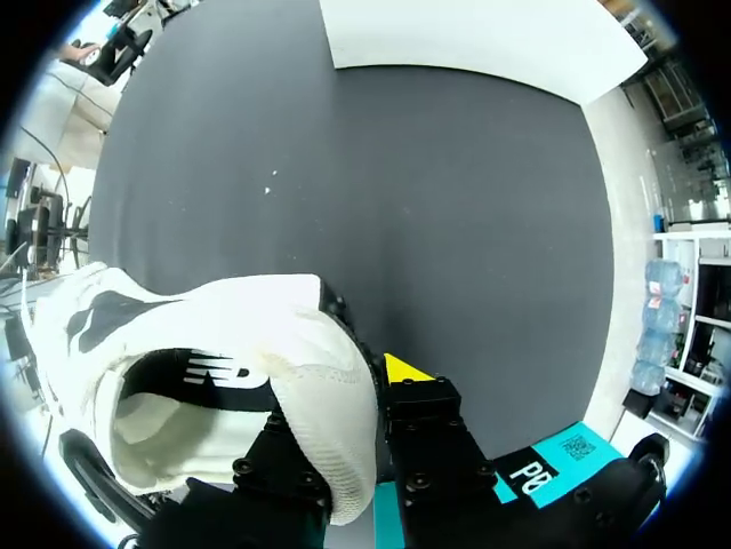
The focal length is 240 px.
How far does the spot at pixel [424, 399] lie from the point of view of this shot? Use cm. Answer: approximately 7.2 centimeters
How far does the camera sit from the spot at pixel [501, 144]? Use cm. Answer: approximately 16.4 centimeters
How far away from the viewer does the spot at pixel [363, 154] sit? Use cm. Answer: approximately 16.6 centimeters
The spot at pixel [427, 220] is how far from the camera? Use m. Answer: approximately 0.168 meters
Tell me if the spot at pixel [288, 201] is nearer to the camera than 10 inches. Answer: yep
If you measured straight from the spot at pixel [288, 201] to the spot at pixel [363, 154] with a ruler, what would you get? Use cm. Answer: approximately 6.6 centimeters
